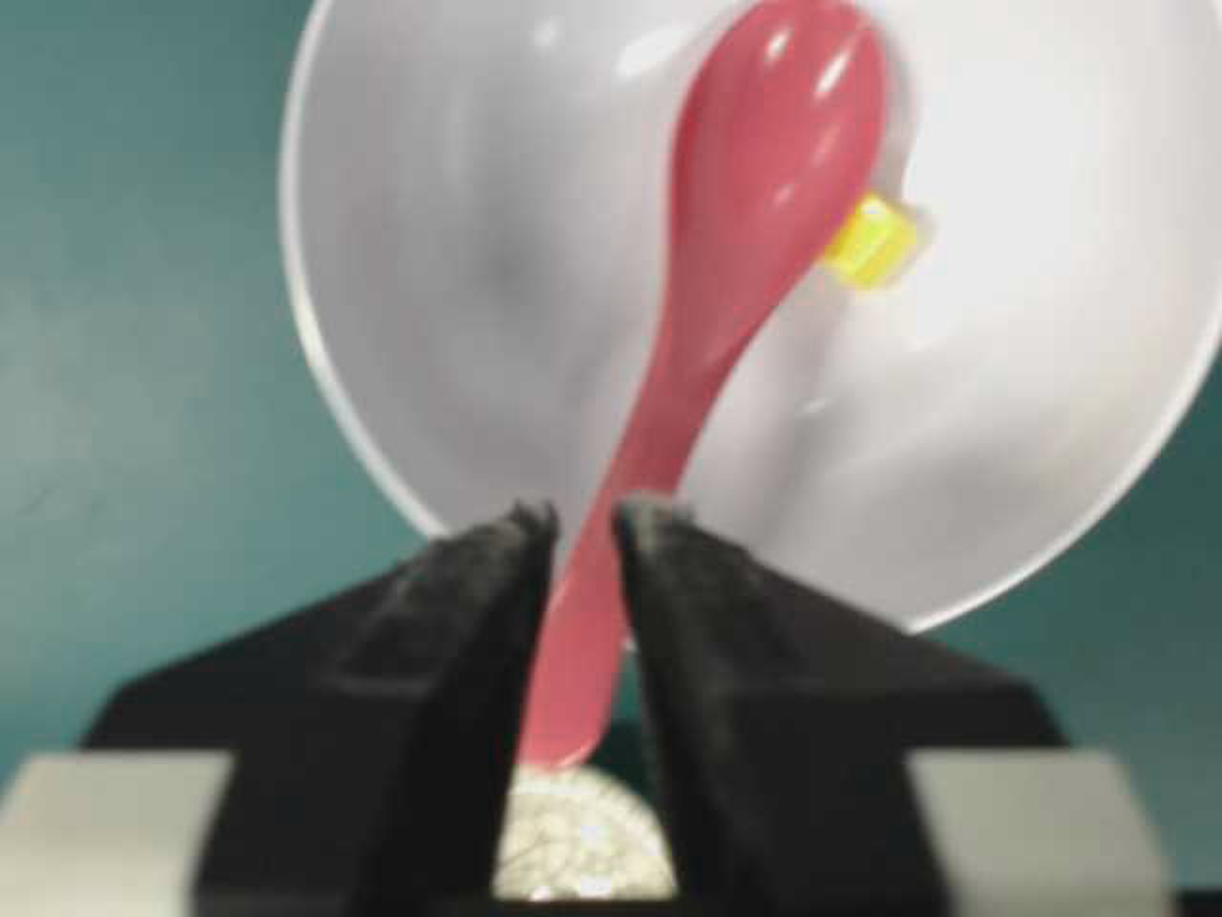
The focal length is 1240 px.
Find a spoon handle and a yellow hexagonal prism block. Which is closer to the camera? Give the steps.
Spoon handle: at (583, 652), depth ≈ 20.8 cm
Yellow hexagonal prism block: at (873, 241), depth ≈ 23.9 cm
Depths: 20.8 < 23.9
Closer to the camera: spoon handle
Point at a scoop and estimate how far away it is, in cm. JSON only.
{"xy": [783, 115], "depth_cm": 24.1}
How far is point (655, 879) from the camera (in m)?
0.258
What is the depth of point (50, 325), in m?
0.285
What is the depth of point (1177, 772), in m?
0.268
